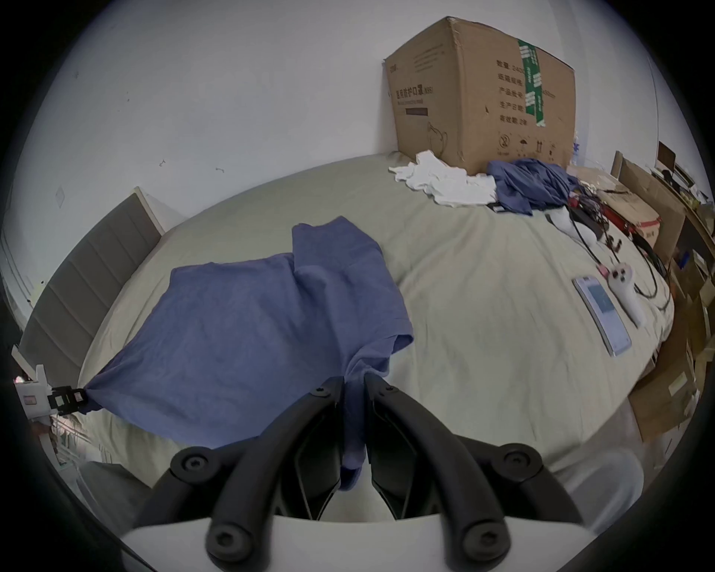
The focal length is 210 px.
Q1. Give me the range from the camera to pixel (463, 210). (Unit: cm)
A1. Estimated at 40.5 cm.

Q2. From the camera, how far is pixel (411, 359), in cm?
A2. Its depth is about 21.4 cm.

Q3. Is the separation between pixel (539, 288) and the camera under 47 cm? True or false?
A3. True

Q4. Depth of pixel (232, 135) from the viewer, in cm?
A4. Somewhere near 74.4 cm.

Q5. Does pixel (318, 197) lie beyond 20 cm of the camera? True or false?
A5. True

